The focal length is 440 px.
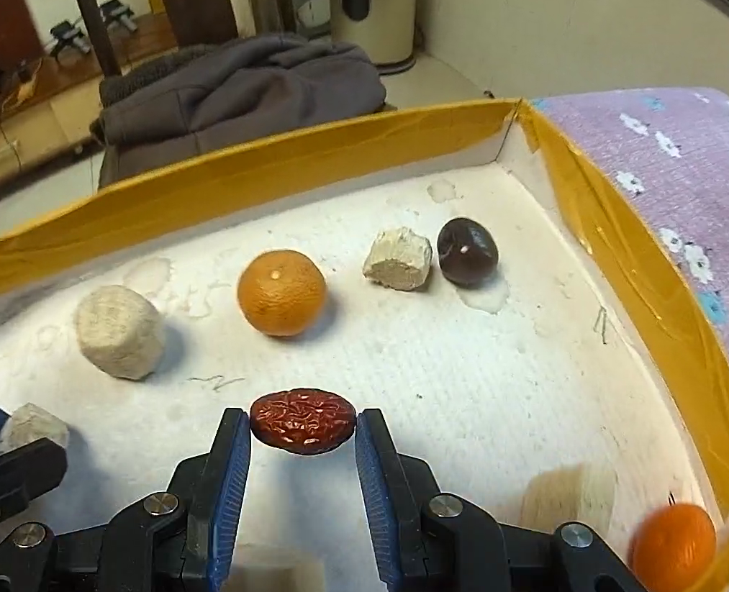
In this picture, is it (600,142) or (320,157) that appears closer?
(320,157)

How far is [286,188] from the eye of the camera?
189mm

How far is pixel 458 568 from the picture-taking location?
0.06m

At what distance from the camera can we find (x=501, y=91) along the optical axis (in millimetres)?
1547

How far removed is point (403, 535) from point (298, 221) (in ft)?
0.49

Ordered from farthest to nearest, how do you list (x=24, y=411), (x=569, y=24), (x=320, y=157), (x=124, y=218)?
(x=569, y=24) > (x=320, y=157) > (x=124, y=218) > (x=24, y=411)

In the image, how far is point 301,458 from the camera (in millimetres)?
144

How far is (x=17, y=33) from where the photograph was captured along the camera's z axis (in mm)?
1102

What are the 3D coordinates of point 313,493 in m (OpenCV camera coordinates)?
(-0.016, 0.067, 0.138)

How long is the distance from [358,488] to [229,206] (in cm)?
12.6

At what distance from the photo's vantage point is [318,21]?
5.683 feet

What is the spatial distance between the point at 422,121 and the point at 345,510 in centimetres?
16.1

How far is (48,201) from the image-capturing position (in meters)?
1.20

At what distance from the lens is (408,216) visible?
0.20m

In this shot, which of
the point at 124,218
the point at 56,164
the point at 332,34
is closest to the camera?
the point at 124,218

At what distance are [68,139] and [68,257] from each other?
4.967 ft

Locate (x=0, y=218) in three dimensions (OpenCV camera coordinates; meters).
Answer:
(-1.271, -0.293, 1.158)

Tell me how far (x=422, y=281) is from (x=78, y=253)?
0.479 ft

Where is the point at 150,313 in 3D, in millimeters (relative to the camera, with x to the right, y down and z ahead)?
(-74, 6, 142)

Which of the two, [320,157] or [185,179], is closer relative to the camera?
[185,179]

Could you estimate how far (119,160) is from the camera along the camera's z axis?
1.784 ft

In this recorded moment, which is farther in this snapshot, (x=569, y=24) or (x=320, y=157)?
(x=569, y=24)

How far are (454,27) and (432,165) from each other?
1752 millimetres
